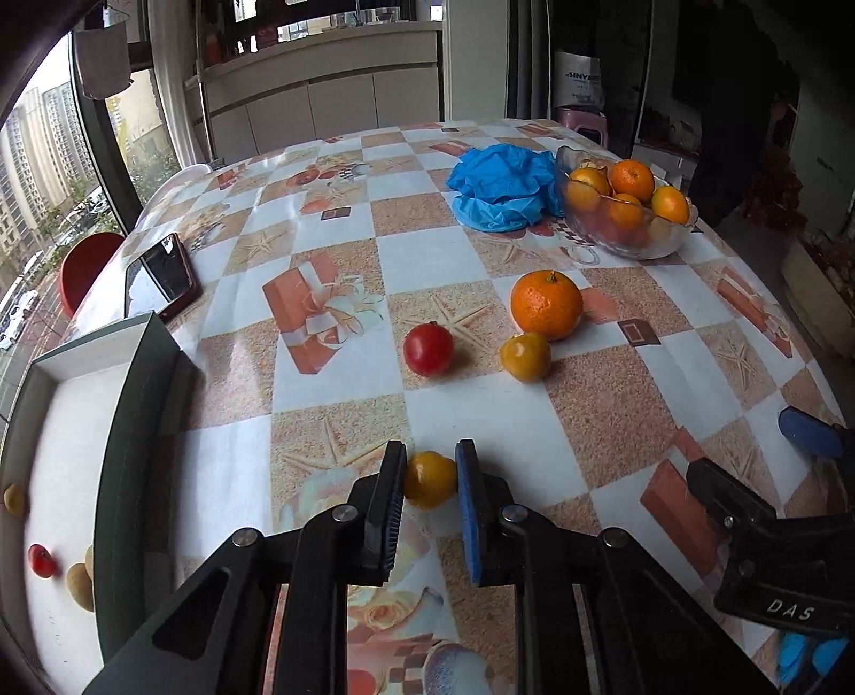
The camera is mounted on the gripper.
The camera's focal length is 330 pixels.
Which way should I slide the picture under the crop box to centre the phone, left or right?
(A) right
(B) left
Answer: (A)
For a narrow frame that holds only half the photo, left or right, which half should go in so the phone is included?
(A) left
(B) right
Answer: (A)
Is it true that the large orange seen at (546, 305) is closer to the camera than the phone?
(A) yes
(B) no
Answer: (A)
A robot ignoring depth compares the image sizes of the small yellow-orange fruit seen at (429, 480) and the phone. Would it overestimate or underestimate the true size of the phone relative to the small yellow-orange fruit seen at (429, 480)?
(A) underestimate
(B) overestimate
Answer: (A)
